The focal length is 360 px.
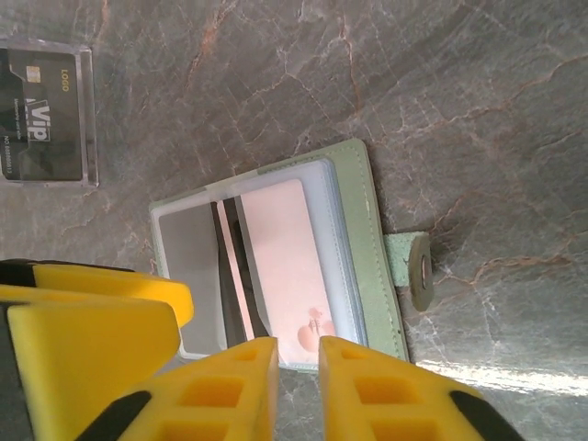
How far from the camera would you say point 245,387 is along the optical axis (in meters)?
0.065

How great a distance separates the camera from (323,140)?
0.162 m

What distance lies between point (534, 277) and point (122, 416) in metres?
0.126

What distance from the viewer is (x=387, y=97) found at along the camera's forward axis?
0.143 metres

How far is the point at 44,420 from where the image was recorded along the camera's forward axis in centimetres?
7.5

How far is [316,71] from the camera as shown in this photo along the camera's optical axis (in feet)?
0.523

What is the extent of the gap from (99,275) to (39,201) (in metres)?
0.284

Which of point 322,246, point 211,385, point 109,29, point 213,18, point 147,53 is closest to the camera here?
point 211,385

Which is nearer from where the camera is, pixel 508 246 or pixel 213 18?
pixel 508 246

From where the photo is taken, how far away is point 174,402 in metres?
0.061

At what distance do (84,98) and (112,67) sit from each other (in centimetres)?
3.9

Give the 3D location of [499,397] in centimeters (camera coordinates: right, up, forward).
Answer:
(7.5, -6.7, 13.2)

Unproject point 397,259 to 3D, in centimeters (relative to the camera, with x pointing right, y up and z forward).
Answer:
(4.1, -1.7, 14.8)

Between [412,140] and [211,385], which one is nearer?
[211,385]

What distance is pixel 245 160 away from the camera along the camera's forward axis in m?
0.190

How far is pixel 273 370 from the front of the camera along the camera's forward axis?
8.0cm

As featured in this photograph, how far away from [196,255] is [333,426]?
0.165m

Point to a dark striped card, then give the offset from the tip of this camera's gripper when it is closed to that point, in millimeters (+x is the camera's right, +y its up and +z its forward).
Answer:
(237,276), offset (-33, 4, 99)

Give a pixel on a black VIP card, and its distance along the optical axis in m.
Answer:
(41,115), 0.265 m
